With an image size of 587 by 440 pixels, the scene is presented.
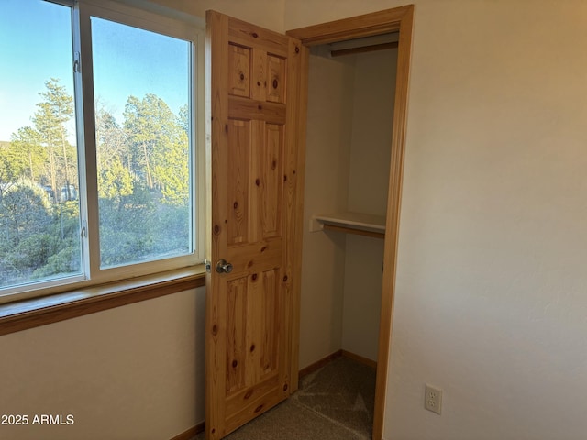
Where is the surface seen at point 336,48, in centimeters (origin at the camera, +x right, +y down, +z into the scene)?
(26, -107, 262)

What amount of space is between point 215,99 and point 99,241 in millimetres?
797

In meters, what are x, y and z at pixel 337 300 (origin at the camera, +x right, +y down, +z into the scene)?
(0.32, 0.58, 3.06)

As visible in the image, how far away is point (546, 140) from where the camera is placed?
1.59m

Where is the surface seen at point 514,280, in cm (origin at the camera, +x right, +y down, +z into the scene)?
(89, 24, 171)

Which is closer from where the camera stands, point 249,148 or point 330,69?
point 249,148

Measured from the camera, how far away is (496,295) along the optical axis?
69.2 inches

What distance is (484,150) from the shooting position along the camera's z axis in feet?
5.67

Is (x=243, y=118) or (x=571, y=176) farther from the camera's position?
(x=243, y=118)

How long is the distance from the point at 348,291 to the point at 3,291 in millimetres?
2138

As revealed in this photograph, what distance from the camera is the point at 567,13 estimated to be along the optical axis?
151 centimetres

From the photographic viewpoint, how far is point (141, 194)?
1941mm

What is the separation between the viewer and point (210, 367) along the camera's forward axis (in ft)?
6.69

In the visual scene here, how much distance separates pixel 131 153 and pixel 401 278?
1371 mm

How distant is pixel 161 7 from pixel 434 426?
2267 millimetres

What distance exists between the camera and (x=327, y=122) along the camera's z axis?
2723mm

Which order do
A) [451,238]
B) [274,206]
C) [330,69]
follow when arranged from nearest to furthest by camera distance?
1. [451,238]
2. [274,206]
3. [330,69]

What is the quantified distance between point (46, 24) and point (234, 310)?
1.46 m

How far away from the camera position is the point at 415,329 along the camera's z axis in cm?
199

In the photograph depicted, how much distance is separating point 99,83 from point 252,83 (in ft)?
2.22

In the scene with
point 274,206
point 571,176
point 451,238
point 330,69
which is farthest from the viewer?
point 330,69

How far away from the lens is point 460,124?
5.83 feet

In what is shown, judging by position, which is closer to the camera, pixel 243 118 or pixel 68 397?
pixel 68 397
